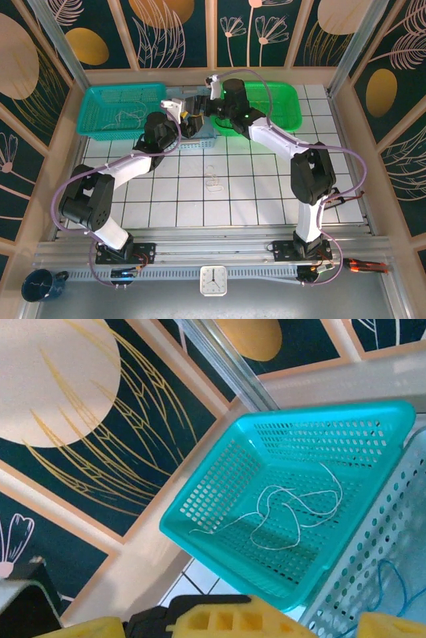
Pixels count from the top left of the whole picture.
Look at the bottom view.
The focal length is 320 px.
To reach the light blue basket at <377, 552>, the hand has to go right.
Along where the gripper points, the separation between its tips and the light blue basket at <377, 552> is 20.7 cm.
